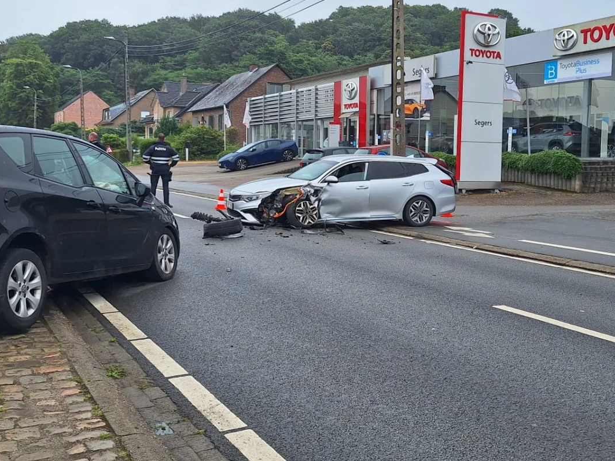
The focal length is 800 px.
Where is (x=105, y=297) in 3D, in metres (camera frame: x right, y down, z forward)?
(-2.06, 0.68, 8.26)

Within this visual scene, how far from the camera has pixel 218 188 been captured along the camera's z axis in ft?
95.6

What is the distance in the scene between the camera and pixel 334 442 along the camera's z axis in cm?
436

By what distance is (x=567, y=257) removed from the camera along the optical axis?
11537mm

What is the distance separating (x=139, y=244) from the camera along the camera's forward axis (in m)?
8.42

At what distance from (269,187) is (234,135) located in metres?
51.3

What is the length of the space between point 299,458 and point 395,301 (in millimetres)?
4130

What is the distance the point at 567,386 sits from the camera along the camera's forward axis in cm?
530

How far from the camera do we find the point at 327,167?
15134mm

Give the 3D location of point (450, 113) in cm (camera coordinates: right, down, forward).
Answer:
(667, -548, 3676)

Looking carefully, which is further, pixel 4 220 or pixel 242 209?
pixel 242 209

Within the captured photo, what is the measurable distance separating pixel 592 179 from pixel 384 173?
12.5 metres

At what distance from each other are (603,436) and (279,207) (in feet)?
35.5

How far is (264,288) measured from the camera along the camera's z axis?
884 centimetres

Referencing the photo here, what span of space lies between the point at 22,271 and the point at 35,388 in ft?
5.22

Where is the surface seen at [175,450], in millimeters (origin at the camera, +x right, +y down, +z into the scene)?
(-690, 1147, 4243)

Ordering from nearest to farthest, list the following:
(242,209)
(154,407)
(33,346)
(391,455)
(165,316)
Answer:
1. (391,455)
2. (154,407)
3. (33,346)
4. (165,316)
5. (242,209)

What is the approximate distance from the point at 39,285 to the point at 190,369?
1751 millimetres

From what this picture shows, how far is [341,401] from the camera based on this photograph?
504cm

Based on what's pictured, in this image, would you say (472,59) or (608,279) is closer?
(608,279)

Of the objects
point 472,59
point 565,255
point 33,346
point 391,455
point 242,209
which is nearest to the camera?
point 391,455

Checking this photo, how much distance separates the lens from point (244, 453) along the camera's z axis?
4.21 m
